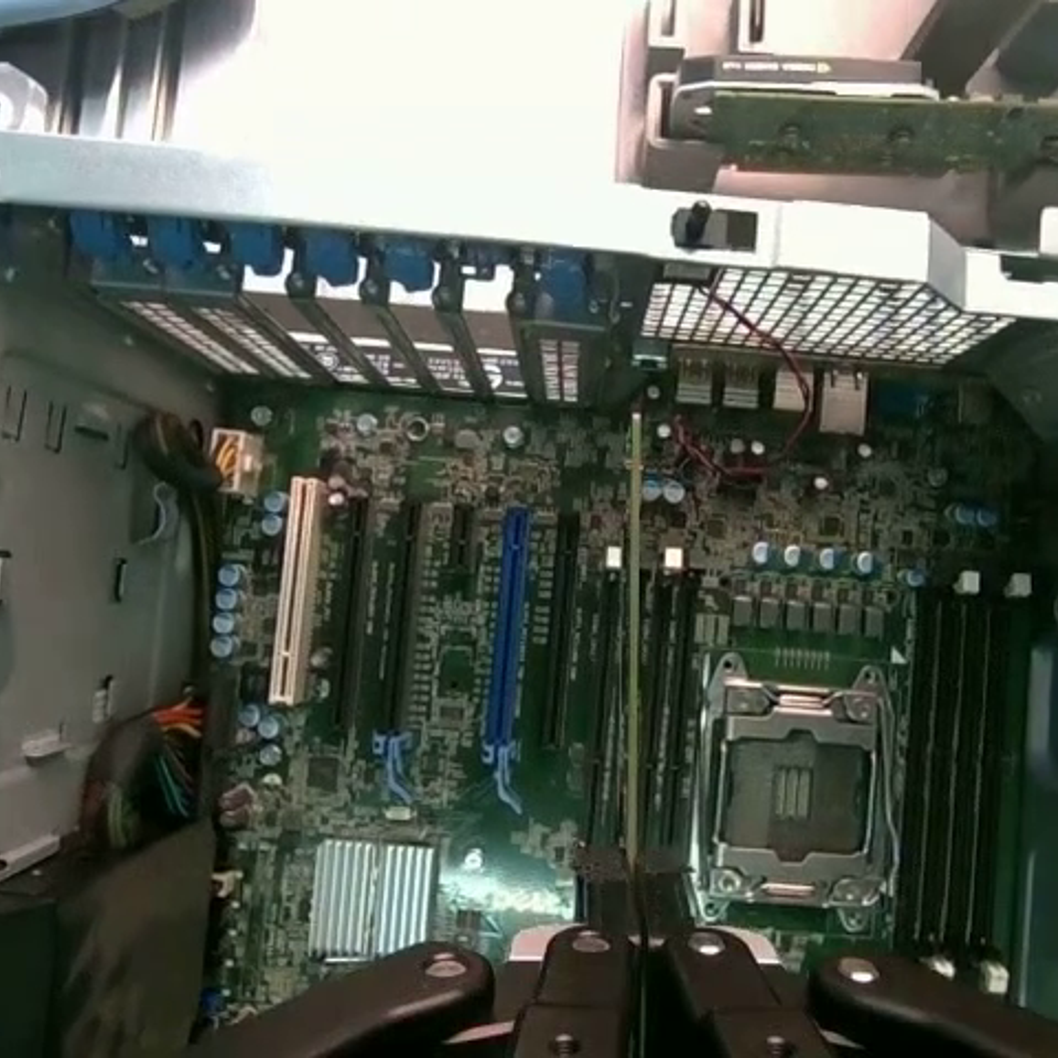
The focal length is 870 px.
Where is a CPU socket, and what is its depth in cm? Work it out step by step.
Pixel: (794, 814)
Endpoints: (795, 686), (795, 902)
Span in pixels = 902 - 686 = 216 px
Physical span ≈ 8.3 cm
Distance from the camera = focal length × physical span / span in pixels = 870 × 8.3 / 216 = 33.4 cm
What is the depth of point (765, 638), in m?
0.342
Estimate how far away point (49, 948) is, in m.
0.217
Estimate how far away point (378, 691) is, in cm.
33.8
